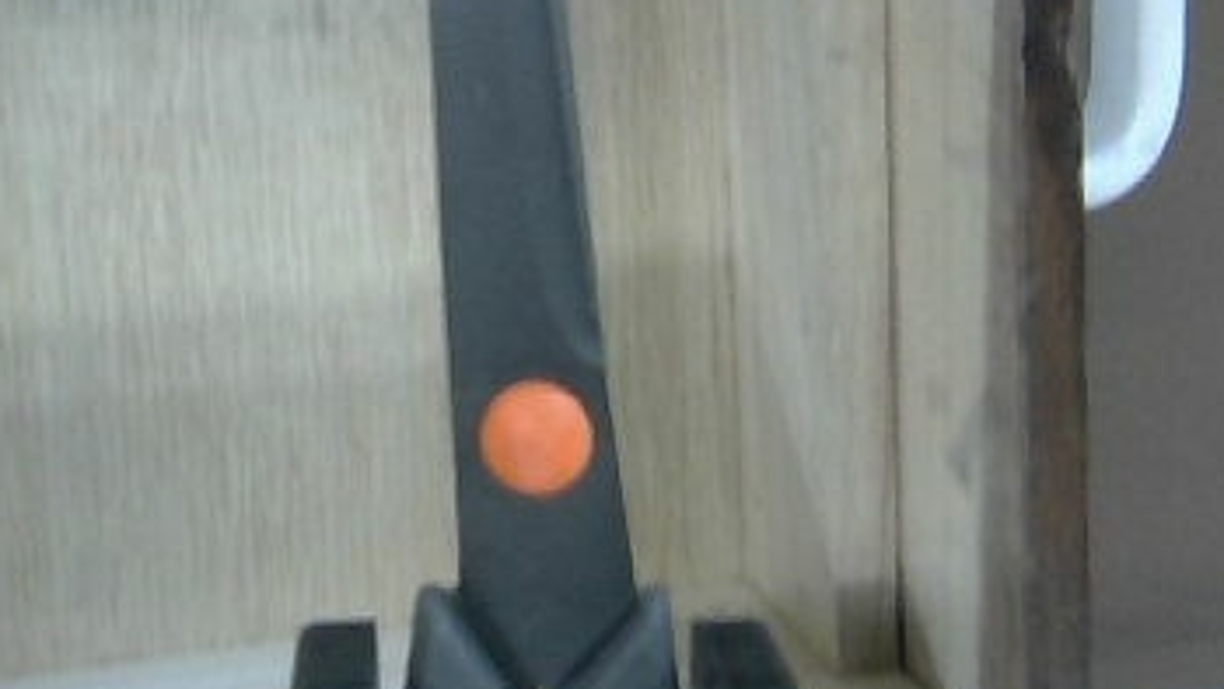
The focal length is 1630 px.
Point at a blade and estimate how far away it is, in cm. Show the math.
Position in the image: (540, 561)
Edges: (436, 98), (572, 90)
Size in the image = sqrt((572 - 436)^2 + (98 - 90)^2) = 136 px
Actual size ≈ 1.2 cm
Depth = focal length * actual size / size in the image = 1630 * 1.2 / 136 = 14.4 cm
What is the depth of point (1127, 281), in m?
0.380
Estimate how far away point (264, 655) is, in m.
0.256
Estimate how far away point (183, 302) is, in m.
0.248
